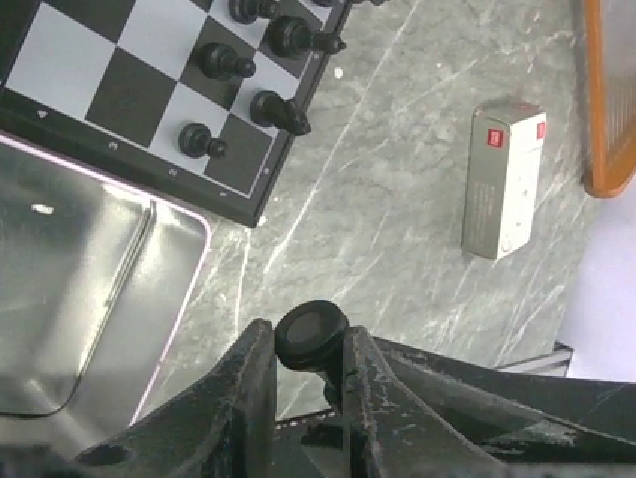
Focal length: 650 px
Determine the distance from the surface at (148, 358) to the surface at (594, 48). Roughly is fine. 46cm
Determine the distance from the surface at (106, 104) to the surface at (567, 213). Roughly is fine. 54cm
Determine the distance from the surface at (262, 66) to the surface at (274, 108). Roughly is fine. 2cm
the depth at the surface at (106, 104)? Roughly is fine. 26cm
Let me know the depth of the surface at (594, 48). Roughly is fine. 54cm
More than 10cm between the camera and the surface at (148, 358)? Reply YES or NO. YES
